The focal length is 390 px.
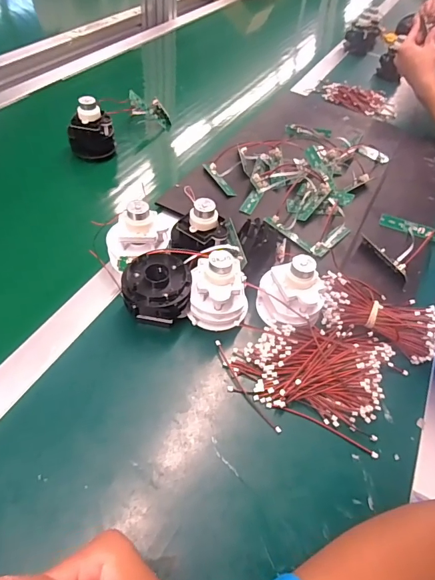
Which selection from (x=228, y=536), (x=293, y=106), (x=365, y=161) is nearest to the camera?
(x=228, y=536)

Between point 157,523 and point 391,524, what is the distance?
6.81 inches

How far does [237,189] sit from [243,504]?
16.91 inches

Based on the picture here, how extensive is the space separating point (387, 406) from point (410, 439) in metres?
0.034

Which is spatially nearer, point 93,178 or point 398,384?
point 398,384

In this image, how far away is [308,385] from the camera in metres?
0.377

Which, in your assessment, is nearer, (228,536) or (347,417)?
(228,536)

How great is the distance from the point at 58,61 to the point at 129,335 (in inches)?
30.09

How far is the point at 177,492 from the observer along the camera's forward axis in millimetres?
324

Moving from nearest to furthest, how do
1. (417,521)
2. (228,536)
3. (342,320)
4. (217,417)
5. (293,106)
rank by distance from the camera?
(417,521) → (228,536) → (217,417) → (342,320) → (293,106)

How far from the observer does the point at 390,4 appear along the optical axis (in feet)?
5.342

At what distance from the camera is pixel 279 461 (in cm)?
34.5

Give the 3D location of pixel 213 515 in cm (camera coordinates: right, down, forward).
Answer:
(-0.3, 18.3, 31.7)

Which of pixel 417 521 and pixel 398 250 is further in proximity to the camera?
pixel 398 250

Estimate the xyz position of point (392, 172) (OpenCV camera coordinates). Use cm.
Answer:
(29.5, -19.8, 65.6)

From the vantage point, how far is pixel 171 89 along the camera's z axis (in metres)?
1.217

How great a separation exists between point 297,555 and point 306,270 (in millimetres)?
241

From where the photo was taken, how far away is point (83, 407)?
0.358 m

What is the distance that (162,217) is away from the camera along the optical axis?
21.29 inches

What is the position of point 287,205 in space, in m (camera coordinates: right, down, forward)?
(0.104, -0.124, 0.574)

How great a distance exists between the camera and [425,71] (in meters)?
0.722

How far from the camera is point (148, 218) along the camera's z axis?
0.426m

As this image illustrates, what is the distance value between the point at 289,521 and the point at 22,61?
954mm
